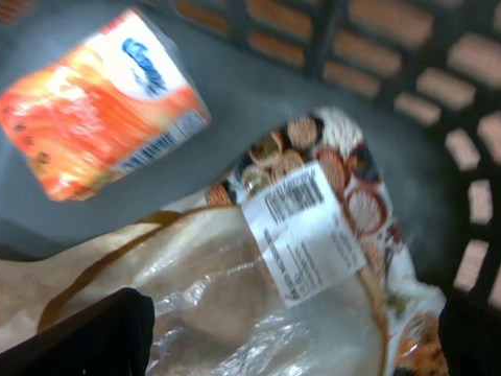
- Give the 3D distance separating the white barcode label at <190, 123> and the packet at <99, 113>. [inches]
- 1.5 inches
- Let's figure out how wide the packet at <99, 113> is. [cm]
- 7.5 centimetres
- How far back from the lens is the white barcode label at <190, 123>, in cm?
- 15.7 centimetres
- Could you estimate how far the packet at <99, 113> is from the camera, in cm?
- 14.2 centimetres
